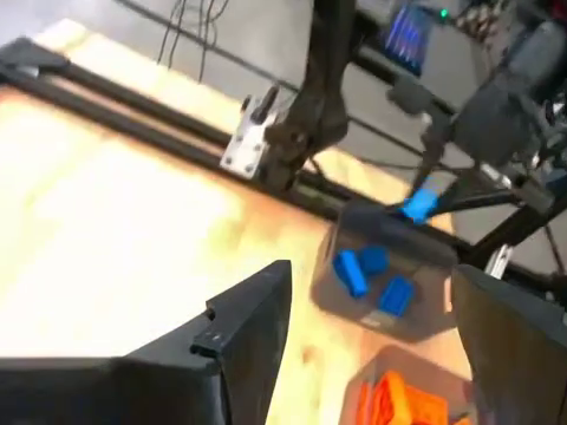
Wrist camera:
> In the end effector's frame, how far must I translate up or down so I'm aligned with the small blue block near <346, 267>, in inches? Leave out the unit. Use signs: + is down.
7.3
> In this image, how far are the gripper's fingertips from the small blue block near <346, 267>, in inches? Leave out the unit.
16.2
